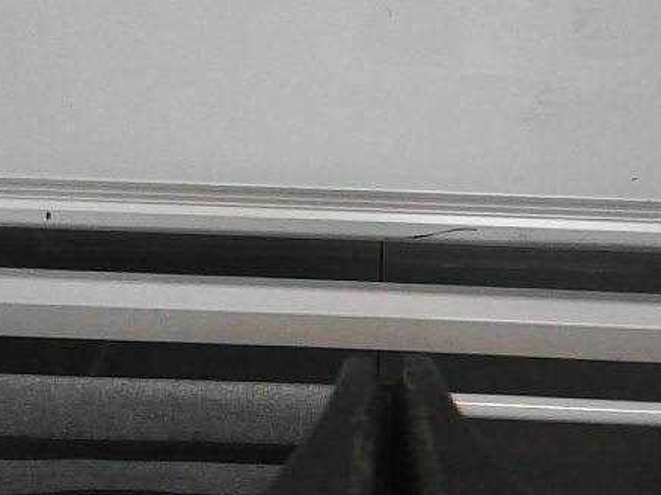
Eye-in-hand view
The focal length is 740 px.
Find the depth of pixel (118,397).
33.9 cm
Please give distance of pixel (332,196) from pixel (92,118).
8.2 cm
Out of pixel (361,293) and pixel (178,442), which one is the farther away?
Pixel (178,442)
What's the depth of pixel (332,196) in this frame?
25.9 cm
Say the depth of pixel (358,415).
9.3 cm
How far does the camera sit from pixel (547,400)?
32.3 cm
What's the range from the camera to pixel (92,118)?
24.8 cm
